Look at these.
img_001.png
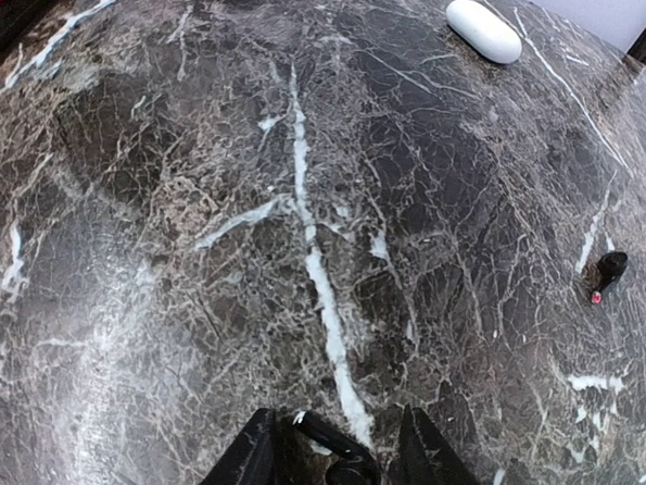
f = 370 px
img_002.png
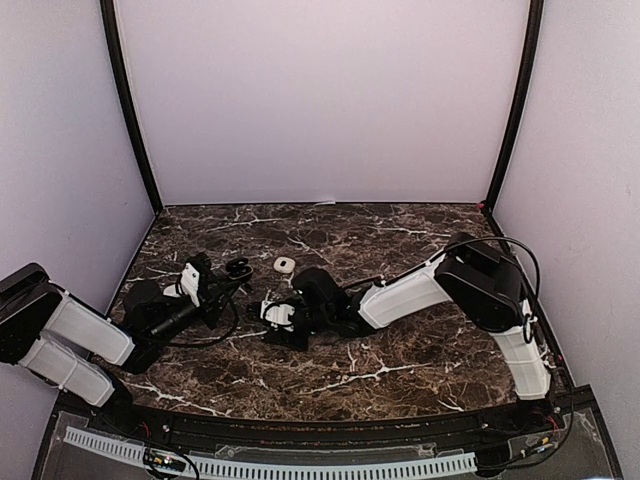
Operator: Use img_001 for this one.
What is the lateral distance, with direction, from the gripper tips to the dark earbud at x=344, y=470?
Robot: Approximately 2 mm right.
